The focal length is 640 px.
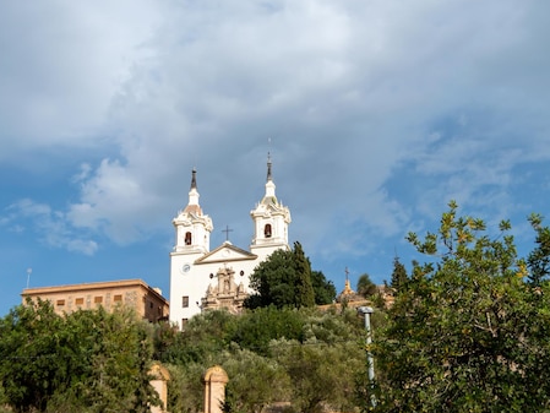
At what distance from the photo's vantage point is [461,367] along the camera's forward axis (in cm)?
843

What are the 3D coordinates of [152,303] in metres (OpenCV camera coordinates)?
(-12.86, 10.17, 66.39)

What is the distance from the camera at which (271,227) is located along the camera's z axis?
6705cm

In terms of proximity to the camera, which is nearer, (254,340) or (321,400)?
(321,400)

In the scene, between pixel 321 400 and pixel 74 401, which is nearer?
pixel 74 401

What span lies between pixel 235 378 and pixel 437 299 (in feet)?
51.7

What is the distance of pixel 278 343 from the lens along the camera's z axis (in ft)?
111

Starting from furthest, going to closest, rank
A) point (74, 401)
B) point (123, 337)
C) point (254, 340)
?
1. point (254, 340)
2. point (123, 337)
3. point (74, 401)

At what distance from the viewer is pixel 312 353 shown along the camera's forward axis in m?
25.4

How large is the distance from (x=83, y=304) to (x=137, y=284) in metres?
6.08

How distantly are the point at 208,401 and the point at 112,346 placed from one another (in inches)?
155

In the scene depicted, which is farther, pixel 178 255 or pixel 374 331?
pixel 178 255

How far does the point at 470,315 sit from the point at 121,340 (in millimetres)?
11716

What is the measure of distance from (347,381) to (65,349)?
1074 cm

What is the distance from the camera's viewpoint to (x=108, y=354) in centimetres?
1587

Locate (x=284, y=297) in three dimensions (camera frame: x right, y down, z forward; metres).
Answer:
(0.77, 7.29, 51.33)

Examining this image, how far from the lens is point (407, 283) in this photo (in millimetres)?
10057

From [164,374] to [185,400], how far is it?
23.1 ft

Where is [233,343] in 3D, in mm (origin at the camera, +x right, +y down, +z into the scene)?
(-2425, 7989, 36976)

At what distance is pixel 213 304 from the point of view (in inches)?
2363

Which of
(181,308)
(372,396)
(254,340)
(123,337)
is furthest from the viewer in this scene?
(181,308)

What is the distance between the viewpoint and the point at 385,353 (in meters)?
9.27

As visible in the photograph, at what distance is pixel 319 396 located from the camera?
2377cm
